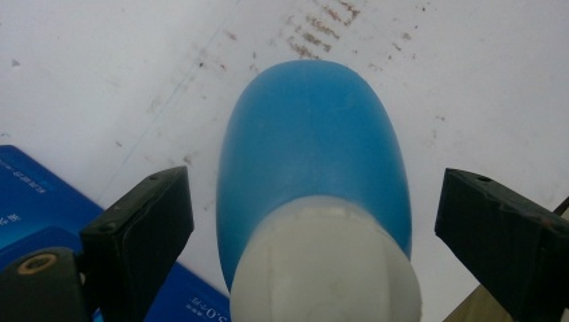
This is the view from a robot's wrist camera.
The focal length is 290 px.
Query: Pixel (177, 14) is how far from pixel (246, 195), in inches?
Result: About 8.2 inches apart.
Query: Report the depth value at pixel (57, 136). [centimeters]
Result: The depth is 23.8 centimeters.
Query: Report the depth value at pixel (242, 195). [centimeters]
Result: 6.9 centimeters.
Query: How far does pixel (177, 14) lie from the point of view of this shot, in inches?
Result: Looks like 8.7 inches.
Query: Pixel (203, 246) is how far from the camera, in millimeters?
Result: 247 millimeters.
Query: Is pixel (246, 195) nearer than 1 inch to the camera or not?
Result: No
